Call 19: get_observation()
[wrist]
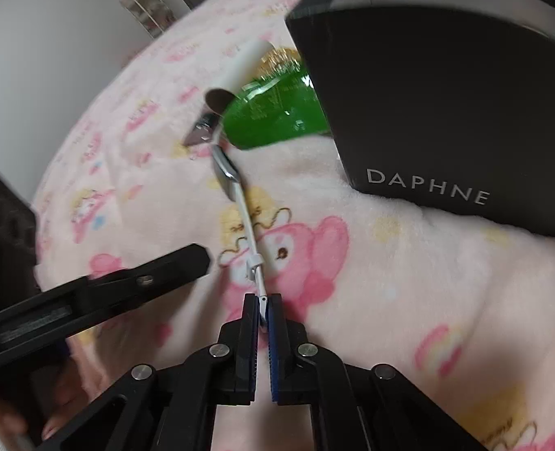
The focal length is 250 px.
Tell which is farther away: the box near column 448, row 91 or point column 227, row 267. point column 227, row 267
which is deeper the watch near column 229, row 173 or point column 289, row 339 the watch near column 229, row 173
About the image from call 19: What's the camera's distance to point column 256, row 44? approximately 0.223 m
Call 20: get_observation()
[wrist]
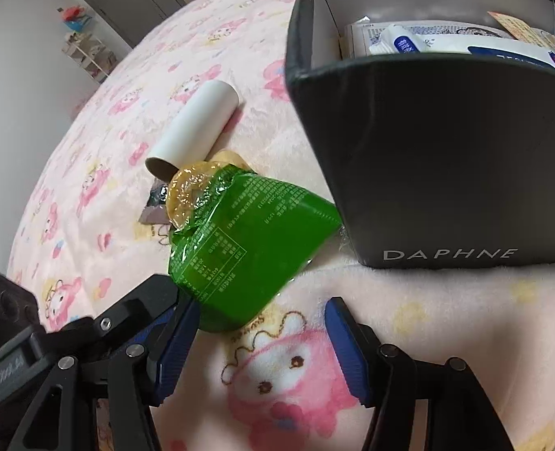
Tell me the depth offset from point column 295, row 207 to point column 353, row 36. approximately 0.031 m
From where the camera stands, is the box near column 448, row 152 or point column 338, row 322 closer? the box near column 448, row 152
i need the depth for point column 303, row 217 approximately 0.122 m
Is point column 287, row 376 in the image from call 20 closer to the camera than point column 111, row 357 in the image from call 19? yes
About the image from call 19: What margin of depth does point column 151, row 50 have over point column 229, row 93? approximately 0.454 m
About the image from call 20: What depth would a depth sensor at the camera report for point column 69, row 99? approximately 1.433 m
